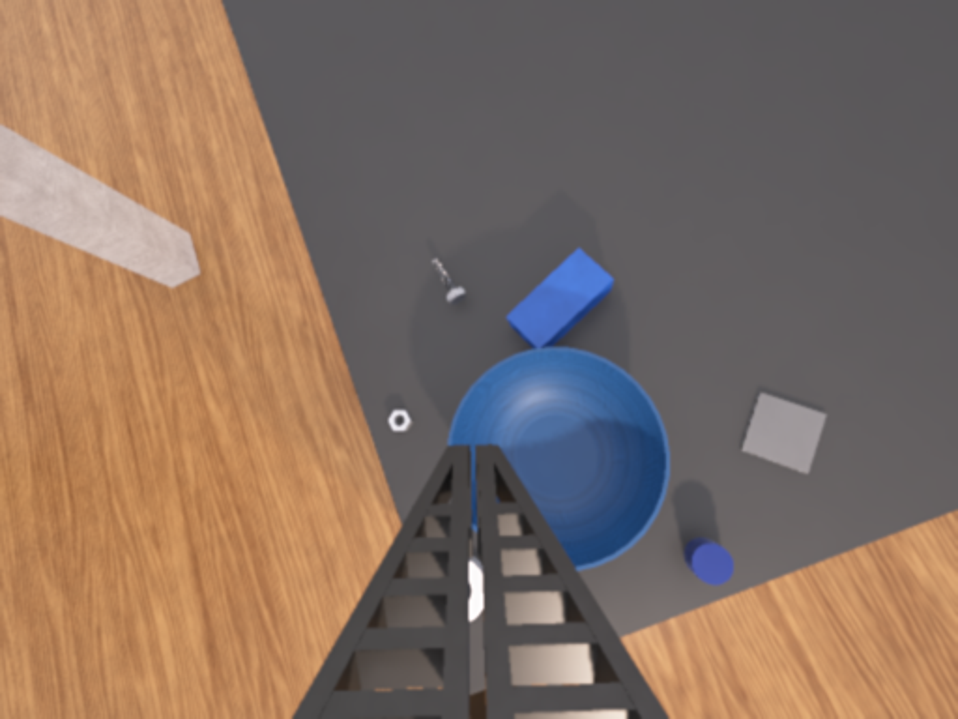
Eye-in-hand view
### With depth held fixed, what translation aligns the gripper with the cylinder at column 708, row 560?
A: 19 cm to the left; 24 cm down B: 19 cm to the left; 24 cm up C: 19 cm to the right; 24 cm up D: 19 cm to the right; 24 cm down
D

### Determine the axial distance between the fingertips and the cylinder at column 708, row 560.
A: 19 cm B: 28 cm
A

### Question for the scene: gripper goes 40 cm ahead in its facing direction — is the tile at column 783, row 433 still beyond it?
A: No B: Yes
A

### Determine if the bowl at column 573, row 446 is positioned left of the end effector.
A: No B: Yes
A

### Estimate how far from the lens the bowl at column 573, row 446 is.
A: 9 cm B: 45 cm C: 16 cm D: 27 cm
B

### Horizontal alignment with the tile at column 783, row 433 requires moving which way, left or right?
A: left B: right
B

